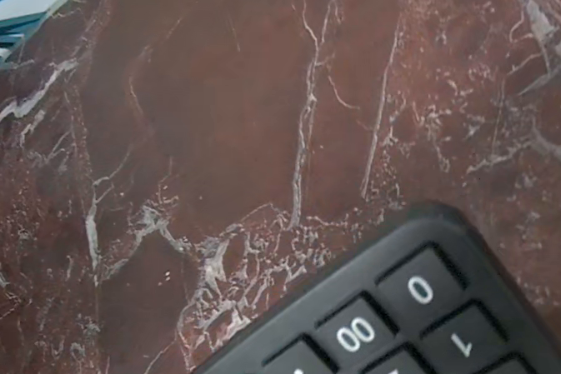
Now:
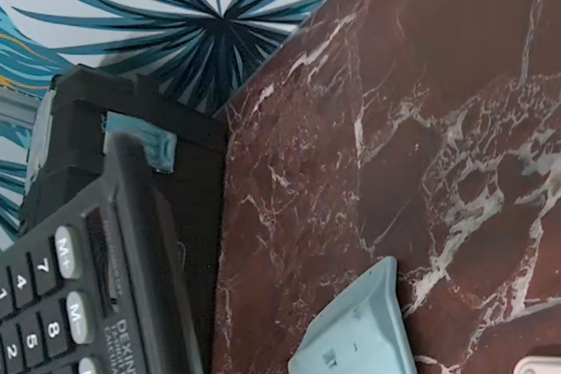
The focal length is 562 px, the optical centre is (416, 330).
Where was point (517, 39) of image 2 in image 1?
[284, 157]
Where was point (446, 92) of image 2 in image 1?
[200, 207]
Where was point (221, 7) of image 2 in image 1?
out of view
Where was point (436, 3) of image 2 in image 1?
[178, 76]
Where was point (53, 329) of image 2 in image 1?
out of view
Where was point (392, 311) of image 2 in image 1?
out of view
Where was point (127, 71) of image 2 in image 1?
out of view
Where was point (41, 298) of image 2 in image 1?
out of view
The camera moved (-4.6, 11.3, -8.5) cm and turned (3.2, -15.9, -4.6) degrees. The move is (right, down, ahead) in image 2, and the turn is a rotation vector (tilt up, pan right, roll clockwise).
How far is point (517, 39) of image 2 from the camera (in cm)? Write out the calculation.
Match in image 1: (284, 157)
Lens distortion: small, but non-square pixels can throw off triangulation
Depth ≈ 36.4 cm
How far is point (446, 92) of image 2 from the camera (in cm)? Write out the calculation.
Match in image 1: (200, 207)
Lens distortion: small, but non-square pixels can throw off triangulation
Depth ≈ 41.0 cm
